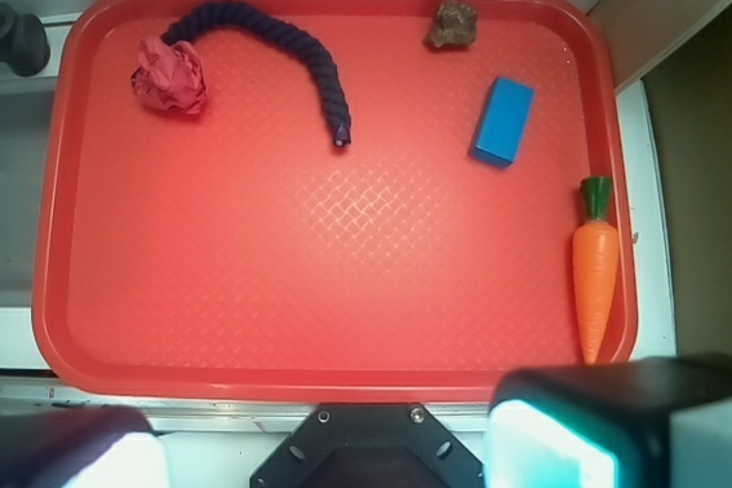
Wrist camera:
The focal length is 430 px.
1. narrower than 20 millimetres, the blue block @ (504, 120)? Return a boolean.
False
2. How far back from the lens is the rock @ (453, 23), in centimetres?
Approximately 31 centimetres.
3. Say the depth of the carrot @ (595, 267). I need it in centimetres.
Approximately 29 centimetres.
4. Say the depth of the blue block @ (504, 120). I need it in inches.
Approximately 12 inches.
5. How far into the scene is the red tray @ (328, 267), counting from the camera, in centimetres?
Approximately 31 centimetres.
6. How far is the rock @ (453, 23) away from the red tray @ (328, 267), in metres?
Approximately 0.21 metres.
